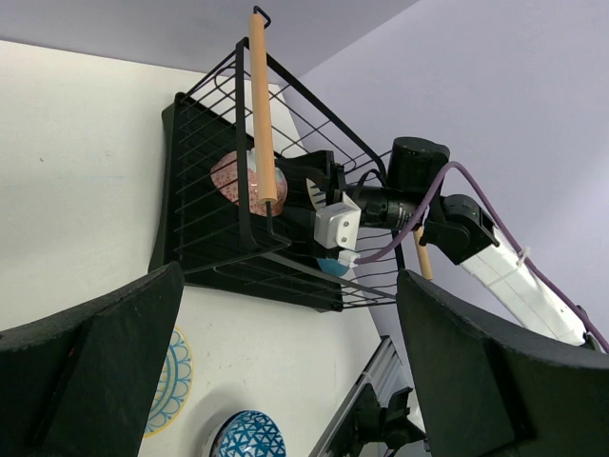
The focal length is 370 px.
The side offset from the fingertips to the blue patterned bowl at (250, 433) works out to 2.5 in to the left.
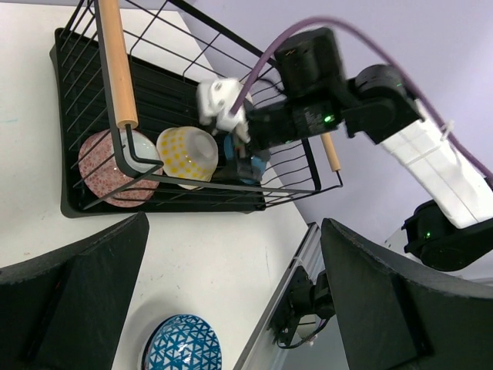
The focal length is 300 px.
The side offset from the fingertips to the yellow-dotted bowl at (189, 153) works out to 3.5 in to the left.
